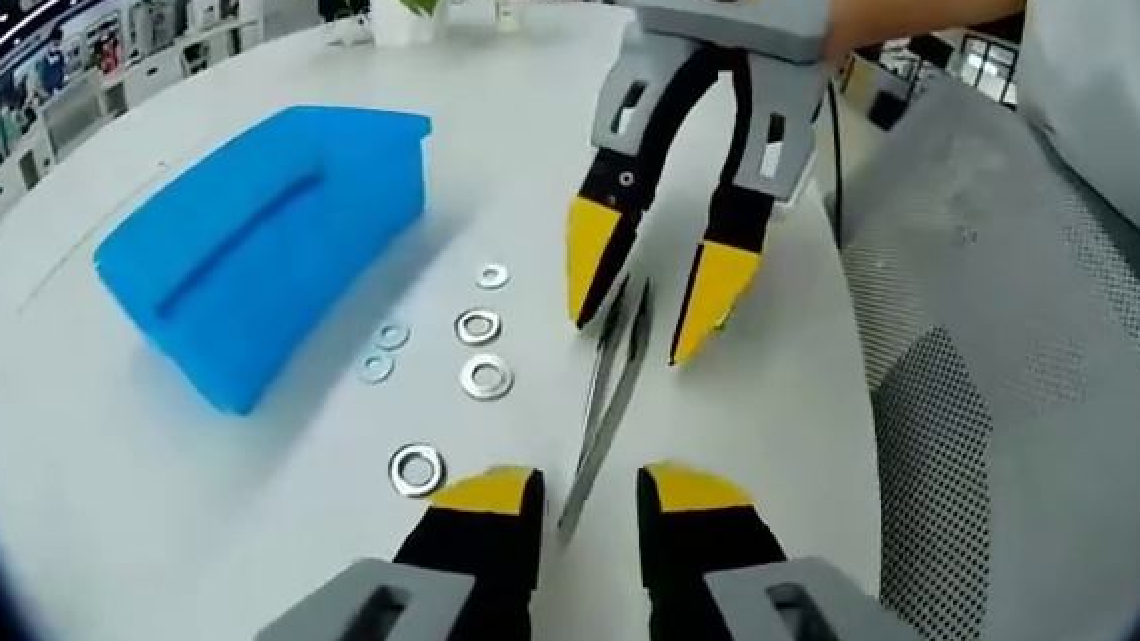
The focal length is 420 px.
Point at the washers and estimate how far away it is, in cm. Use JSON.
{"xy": [484, 377], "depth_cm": 15.1}
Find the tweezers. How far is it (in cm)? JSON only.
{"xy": [607, 399], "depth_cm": 15.0}
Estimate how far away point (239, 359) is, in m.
0.11
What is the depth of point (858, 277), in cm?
25.9
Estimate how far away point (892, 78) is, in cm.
344.8
